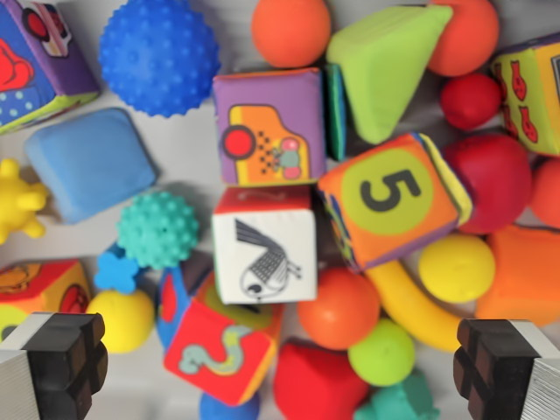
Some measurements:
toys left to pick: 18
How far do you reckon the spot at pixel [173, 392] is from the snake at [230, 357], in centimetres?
14.8 cm

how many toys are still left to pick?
There are 18 toys left to pick.

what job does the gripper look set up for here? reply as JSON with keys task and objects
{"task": "picking from a pile", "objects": "soft toys and balls"}

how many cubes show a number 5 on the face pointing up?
just one

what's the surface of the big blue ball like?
It's covered all over in small raised bumps.

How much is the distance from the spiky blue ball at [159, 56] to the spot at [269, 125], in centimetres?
8.5 cm

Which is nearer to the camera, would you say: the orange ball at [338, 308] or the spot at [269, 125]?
The spot at [269, 125]

